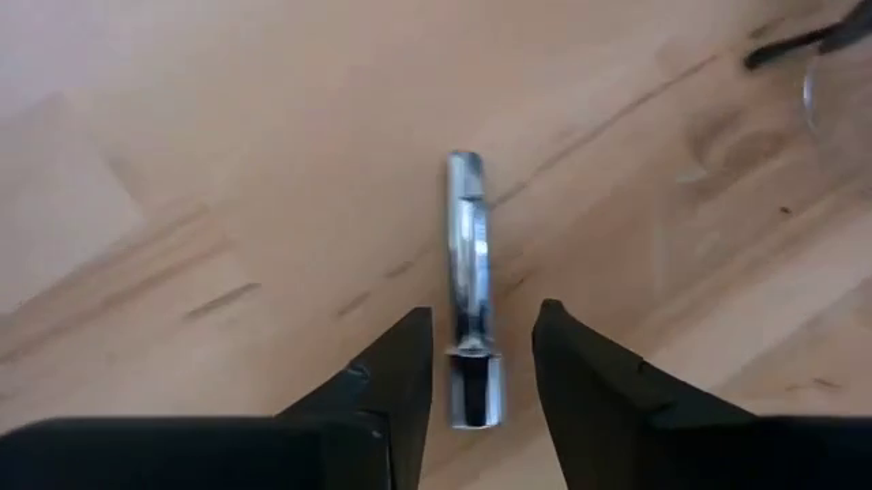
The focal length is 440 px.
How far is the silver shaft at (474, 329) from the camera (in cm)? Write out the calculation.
Physical span: about 7.2 cm
Endpoints: (471, 152), (477, 427)
Span in the image = sqrt((477 - 471)^2 + (427 - 152)^2) = 275 px
Distance from the camera = focal length * physical span / span in the image = 440 * 7.2 / 275 = 11.5 cm
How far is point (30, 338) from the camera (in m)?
0.122
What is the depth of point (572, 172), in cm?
12.1
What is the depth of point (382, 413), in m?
0.061
